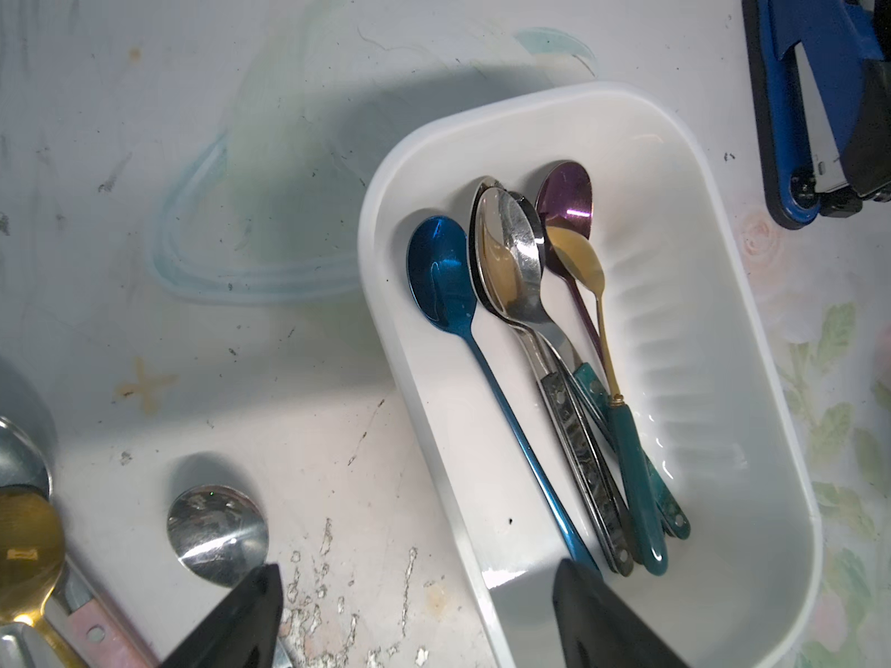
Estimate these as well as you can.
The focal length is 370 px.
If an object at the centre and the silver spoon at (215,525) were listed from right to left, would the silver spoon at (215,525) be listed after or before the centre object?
after

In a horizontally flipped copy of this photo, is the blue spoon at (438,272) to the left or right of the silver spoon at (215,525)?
left

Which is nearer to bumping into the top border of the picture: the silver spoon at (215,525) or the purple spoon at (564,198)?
the purple spoon

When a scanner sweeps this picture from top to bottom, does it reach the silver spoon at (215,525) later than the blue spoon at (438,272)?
yes

